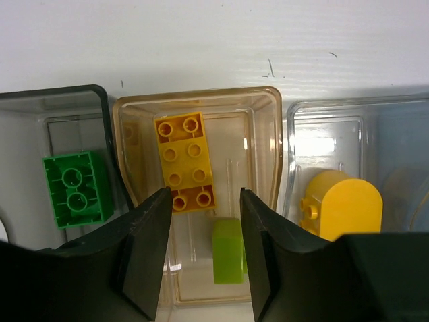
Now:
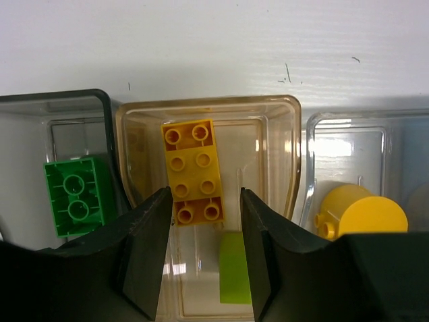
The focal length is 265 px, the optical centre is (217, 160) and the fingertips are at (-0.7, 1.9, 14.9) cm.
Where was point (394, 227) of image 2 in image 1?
[372, 208]
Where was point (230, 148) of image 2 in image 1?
[219, 139]
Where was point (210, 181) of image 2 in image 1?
[202, 170]
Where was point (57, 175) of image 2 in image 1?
[56, 169]
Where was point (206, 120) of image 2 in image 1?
[196, 113]
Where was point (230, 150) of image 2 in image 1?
[219, 141]
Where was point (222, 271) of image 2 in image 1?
[215, 257]
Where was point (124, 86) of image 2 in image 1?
[117, 84]
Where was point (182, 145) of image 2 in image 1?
[174, 137]
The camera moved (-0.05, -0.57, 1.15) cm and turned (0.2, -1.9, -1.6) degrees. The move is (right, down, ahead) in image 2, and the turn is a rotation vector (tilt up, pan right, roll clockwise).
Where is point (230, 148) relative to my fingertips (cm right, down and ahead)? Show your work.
In image 1: (219, 139)
Lens distortion: small
Corrected for the turn = (219, 139) rotated by (-0.2, 1.9, 1.6) degrees = (228, 140)
Shift in y = 140 - 148 = -8 px, too small to triangulate
Depth ~ 17.9 cm
Right of the camera = (x - centre x) * depth / focal length = (230 - 217) * 17.9 / 265 = 0.9 cm
Down from the camera = (y - centre y) * depth / focal length = (148 - 160) * 17.9 / 265 = -0.8 cm
Offset = (right, down, depth) - fingertips = (0.9, -0.8, 17.9) - (-0.7, 1.9, 14.9) = (1.6, -2.7, 3.0) cm
If I closed now, would that point be between the fingertips? no
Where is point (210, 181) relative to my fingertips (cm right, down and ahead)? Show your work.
In image 1: (202, 170)
Lens distortion: small
Corrected for the turn = (202, 170) rotated by (-0.2, 1.9, 1.6) degrees = (211, 171)
Shift in y = 171 - 181 = -10 px
Pixels from centre = 171 - 160 = 11 px
Depth = (focal length * move down - pixels from centre * move ahead) / shift = (265 * (-0.57) - 11 * 1.15) / (-10) = (-151.05 - 12.65) / (-10) = -163.7 / (-10) = 16.4 cm
Right of the camera = (x - centre x) * depth / focal length = (210 - 217) * 16.4 / 265 = -0.4 cm
Down from the camera = (y - centre y) * depth / focal length = (181 - 160) * 16.4 / 265 = 1.3 cm
Offset = (right, down, depth) - fingertips = (-0.4, 1.3, 16.4) - (-0.7, 1.9, 14.9) = (0.3, -0.6, 1.5) cm
If I closed now, would that point be between the fingertips? maybe
